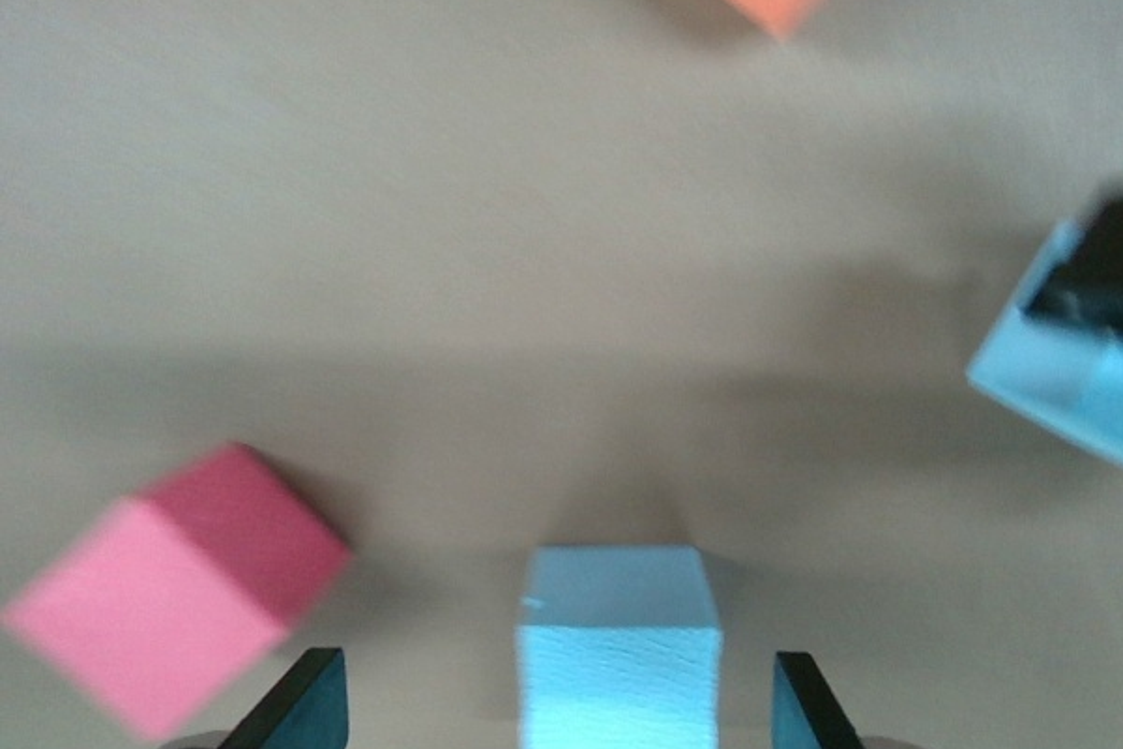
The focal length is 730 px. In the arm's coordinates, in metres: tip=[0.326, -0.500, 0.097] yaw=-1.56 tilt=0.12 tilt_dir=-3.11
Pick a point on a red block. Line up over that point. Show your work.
Red block: pixel (173, 588)
Where the gripper would land: (572, 567)
Gap right in the picture ~ -0.116 m
Gap up in the picture ~ 0.004 m
Picture right, in the arm's axes = (cos(yaw), sin(yaw)) = (cos(-1.56), sin(-1.56)) = (0.011, -1.000)
Picture up, in the arm's axes = (-sin(yaw), cos(yaw)) = (1.000, 0.011)
Move = gap right * picture right + gap up * picture up = -0.116 * (0.011, -1.000) + 0.004 * (1.000, 0.011) = (0.003, 0.116) m
New position = tip + move = (0.326, -0.500) + (0.003, 0.116) = (0.329, -0.384) m
Distance to move = sqrt(0.003**2 + 0.116**2) = 0.116 m
Lined up before moving (within 0.02 m)? 0.116 >= 0.02, so no
